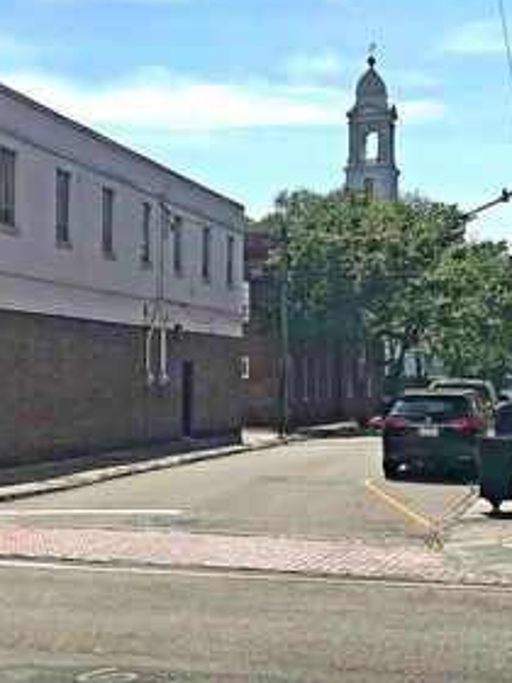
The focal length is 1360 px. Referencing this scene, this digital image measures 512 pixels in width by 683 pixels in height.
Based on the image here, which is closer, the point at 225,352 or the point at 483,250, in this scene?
the point at 225,352

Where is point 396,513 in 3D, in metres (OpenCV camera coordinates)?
(1.88, 2.31, 18.46)

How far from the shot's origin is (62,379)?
29.3 m

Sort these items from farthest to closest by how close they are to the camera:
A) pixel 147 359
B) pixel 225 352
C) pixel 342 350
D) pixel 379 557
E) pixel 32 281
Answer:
pixel 342 350, pixel 225 352, pixel 147 359, pixel 32 281, pixel 379 557

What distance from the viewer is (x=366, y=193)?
60.5m

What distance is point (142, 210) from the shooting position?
34840mm

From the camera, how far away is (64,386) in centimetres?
2940

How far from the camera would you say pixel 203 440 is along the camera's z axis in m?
39.1

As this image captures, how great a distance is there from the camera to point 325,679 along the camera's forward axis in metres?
8.08

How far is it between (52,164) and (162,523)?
1398cm

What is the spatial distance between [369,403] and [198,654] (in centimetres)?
5583

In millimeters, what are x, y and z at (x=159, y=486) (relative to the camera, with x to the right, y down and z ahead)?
(-1647, 2472, 23250)

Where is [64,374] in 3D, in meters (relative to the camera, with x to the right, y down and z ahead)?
(-4.15, 0.71, 29.42)

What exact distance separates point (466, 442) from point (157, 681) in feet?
53.8

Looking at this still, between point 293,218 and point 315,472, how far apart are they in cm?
3138

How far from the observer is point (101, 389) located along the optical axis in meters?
31.6

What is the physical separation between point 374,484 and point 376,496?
242 cm

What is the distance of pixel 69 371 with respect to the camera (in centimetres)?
2971

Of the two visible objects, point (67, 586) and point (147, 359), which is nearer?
point (67, 586)

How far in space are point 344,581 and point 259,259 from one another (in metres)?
44.3

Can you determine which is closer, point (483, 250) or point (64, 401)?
point (64, 401)

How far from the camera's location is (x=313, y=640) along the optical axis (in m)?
9.35

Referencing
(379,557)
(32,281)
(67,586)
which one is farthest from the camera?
(32,281)
